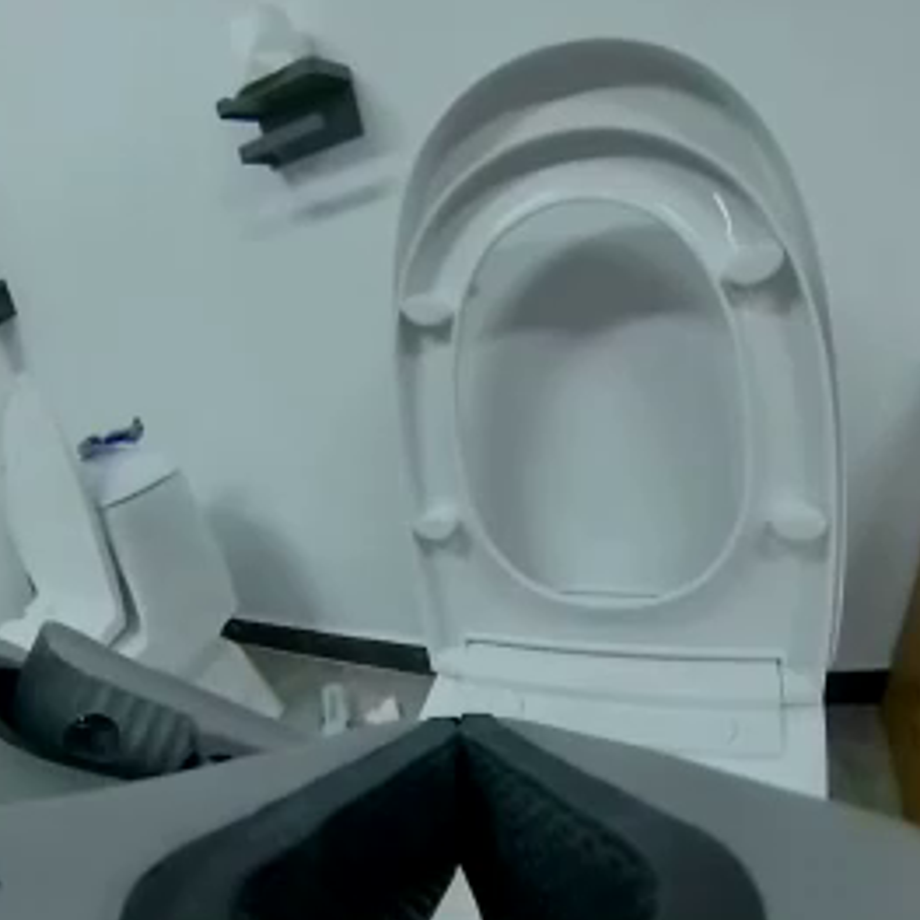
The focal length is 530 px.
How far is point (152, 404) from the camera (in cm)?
105.8
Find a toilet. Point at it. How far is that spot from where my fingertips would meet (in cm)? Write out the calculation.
Where the fingertips would meet: pixel (428, 711), depth ≈ 10.7 cm
Toilet: pixel (620, 456), depth ≈ 46.2 cm
Forward = object depth - fingertip depth = 46.2 - 10.7 = 35.5 cm
Right of the fingertips ≈ 15.0 cm
Down from the fingertips ≈ -5.8 cm
Straight-line distance = sqrt(forward^2 + right^2 + down^2) = sqrt(35.5^2 + 15.0^2 + (-5.8)^2) = 39.0 cm
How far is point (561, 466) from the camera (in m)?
0.484
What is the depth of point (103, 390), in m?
1.106
